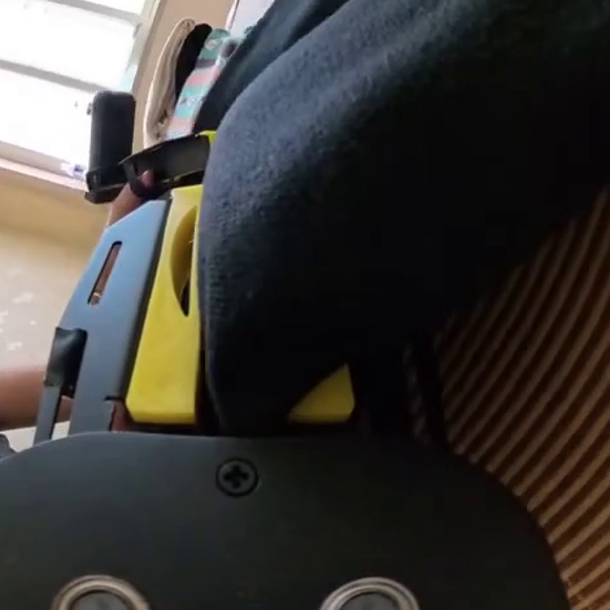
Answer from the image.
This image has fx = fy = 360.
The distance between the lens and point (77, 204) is 1.49 m.
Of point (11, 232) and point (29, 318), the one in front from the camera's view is point (29, 318).
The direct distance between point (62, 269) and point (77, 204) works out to 0.34 m.
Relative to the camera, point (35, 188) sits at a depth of 1.38 m.
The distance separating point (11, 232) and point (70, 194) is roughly 0.39 m.
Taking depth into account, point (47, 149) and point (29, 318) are 0.97 m apart.
